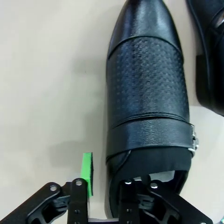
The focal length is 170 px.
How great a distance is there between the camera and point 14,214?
6.5cm

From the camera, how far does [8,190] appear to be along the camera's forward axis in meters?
0.184

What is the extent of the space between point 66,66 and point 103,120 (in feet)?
0.239

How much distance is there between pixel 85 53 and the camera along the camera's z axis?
174mm

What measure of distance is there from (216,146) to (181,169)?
18.0 cm

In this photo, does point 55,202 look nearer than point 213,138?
Yes

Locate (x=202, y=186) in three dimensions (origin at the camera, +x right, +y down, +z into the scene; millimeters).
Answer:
(169, 136, 258)

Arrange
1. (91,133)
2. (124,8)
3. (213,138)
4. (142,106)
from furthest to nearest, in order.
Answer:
(213,138) → (91,133) → (124,8) → (142,106)

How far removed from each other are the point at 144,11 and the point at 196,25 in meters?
0.096

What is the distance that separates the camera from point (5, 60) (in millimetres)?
155

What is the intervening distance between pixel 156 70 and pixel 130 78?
0.078 feet

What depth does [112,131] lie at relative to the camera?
0.130 meters

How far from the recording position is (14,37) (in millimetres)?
152

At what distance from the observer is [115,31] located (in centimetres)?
15.6

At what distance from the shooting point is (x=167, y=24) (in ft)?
0.482

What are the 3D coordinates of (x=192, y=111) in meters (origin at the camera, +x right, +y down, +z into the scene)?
(0.112, -0.001, 0.218)

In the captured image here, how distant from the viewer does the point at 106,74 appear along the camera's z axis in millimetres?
162

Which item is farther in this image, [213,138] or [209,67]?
[213,138]

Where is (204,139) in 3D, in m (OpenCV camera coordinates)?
(0.146, 0.041, 0.234)

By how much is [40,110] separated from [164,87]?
13.0 centimetres

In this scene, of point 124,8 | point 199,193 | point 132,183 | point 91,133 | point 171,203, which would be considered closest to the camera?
point 171,203

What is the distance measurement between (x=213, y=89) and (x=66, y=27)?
0.182 m

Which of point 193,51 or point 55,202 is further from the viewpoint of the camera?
point 193,51
